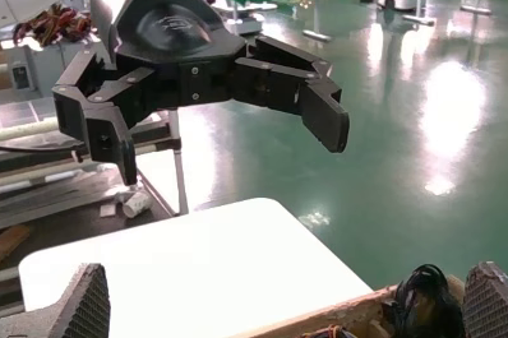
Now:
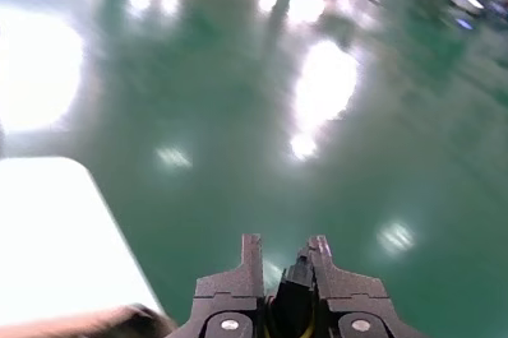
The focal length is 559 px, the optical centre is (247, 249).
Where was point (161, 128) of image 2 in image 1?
[308, 178]
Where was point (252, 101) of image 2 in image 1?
[389, 135]
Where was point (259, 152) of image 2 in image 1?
[410, 180]
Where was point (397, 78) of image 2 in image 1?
out of view
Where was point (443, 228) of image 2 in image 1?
out of view
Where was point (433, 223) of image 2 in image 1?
out of view
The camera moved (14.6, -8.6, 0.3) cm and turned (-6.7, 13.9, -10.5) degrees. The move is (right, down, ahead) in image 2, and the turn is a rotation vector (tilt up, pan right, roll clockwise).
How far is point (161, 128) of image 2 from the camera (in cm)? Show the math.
Same point in image 1: (308, 178)
Lens distortion: small
With the camera's turn undone = (308, 178) rotated by (6.7, -13.9, 10.5) degrees = (191, 110)
Parallax in x = 191 − 161 = 30 px
Pixels from centre = 191 − 247 = -56 px
Depth = (focal length × move right − pixels from centre × move ahead) / parallax = (559 × 14.6 − (-56) × 0.3) / 30 = (8161.4 − (-16.8)) / 30 = 8178.2 / 30 = 272.6 cm
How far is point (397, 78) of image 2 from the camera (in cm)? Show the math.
Same point in image 1: out of view, so can't triangulate
Depth ≈ 389.3 cm
